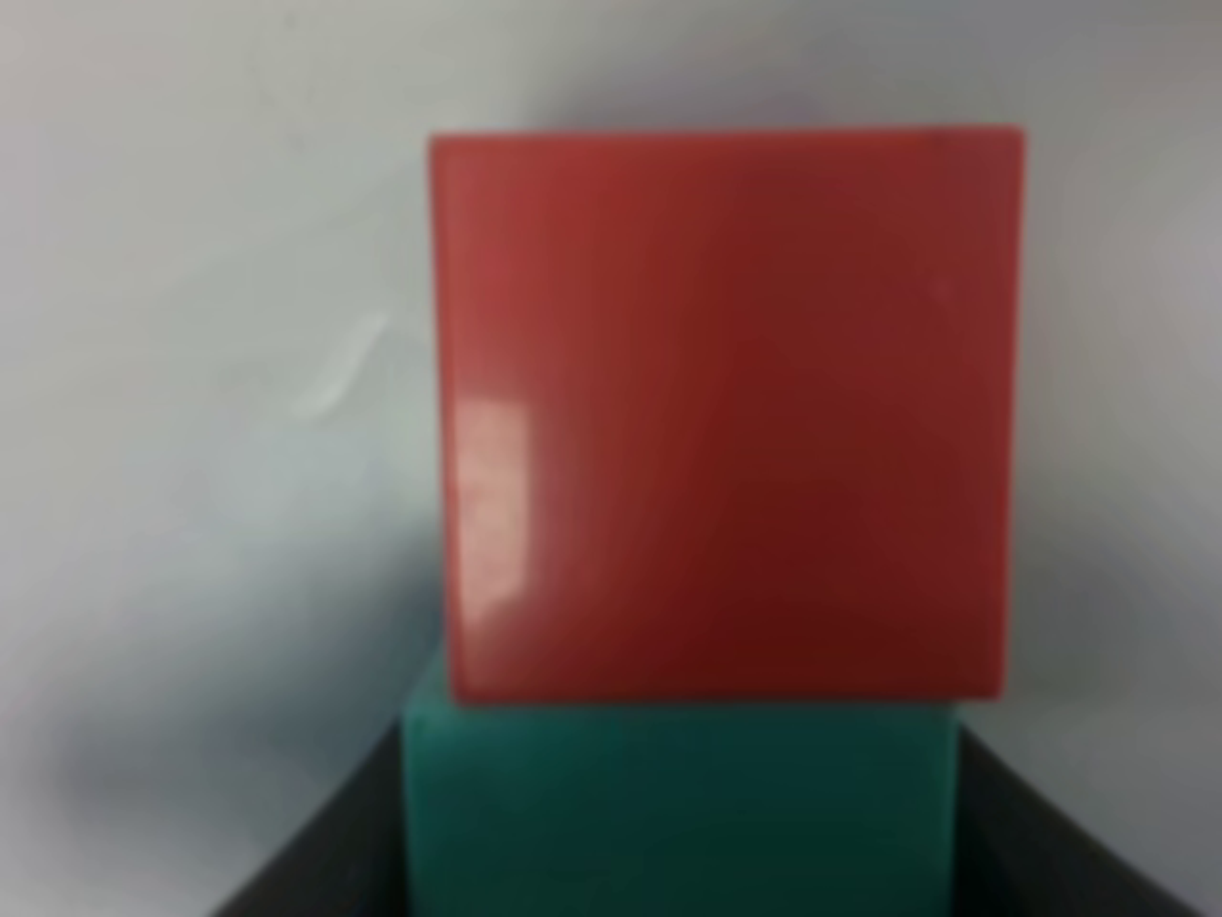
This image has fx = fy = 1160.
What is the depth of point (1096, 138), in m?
0.11
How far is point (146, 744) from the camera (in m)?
0.13
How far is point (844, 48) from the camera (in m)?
0.11
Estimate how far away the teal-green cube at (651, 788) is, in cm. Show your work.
Physical size ≈ 4.5 cm
Opposite edges: (403, 788), (955, 788)
Apparent size = 955 - 403 = 552 px
Depth = focal length * physical size / apparent size = 1160 * 4.5 / 552 = 9.5 cm
